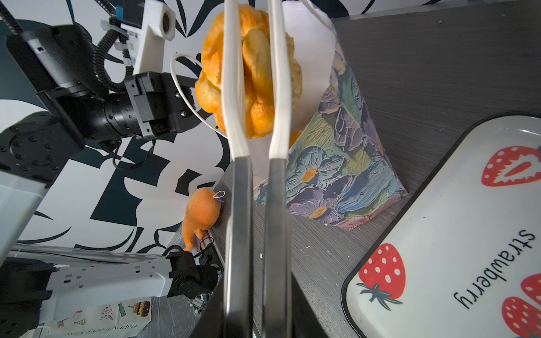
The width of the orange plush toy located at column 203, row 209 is 8.6 centimeters.
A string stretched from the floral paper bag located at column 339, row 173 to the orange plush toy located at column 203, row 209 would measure 45.4 centimeters.
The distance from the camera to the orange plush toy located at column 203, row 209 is 56.8 centimeters.
